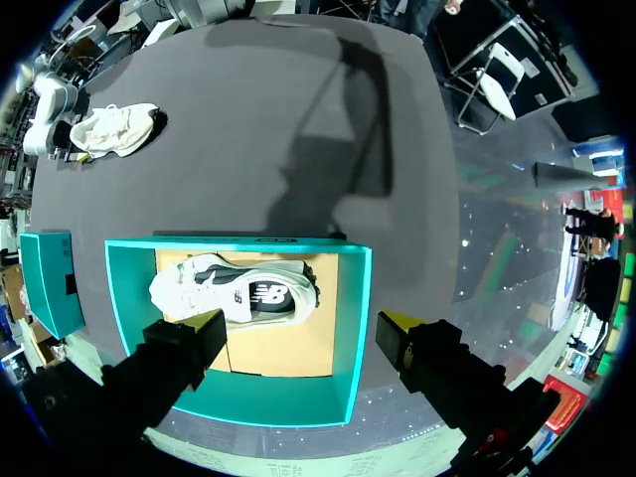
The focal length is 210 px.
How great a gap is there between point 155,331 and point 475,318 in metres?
1.89

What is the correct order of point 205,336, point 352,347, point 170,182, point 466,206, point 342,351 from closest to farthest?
point 205,336 → point 352,347 → point 342,351 → point 170,182 → point 466,206

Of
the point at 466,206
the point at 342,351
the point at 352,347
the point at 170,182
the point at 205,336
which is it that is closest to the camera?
the point at 205,336

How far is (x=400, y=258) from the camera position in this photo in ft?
1.24

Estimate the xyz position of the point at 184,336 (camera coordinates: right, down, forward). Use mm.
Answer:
(-50, 39, 66)

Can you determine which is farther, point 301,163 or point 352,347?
point 301,163

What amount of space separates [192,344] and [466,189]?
164.7 cm

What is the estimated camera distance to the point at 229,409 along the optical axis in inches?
9.82

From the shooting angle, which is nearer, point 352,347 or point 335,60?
point 352,347

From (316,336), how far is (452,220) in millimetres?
375

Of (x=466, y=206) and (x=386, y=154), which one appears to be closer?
(x=386, y=154)

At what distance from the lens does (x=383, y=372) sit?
386 mm

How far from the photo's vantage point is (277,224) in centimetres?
35.6

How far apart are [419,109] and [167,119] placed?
0.56m

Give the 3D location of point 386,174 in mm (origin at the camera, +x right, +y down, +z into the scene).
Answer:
(142, -119, 367)

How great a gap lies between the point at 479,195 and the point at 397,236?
140.9 cm

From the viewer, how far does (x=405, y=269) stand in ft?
1.24

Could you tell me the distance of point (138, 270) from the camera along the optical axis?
0.913ft

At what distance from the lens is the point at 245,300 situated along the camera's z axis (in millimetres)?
260

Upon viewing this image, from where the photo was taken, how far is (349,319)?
282 mm

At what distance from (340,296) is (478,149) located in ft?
5.79

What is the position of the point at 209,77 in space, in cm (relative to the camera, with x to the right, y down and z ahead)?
(-22.6, -35.8, 32.6)

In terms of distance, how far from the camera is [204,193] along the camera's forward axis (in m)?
0.34
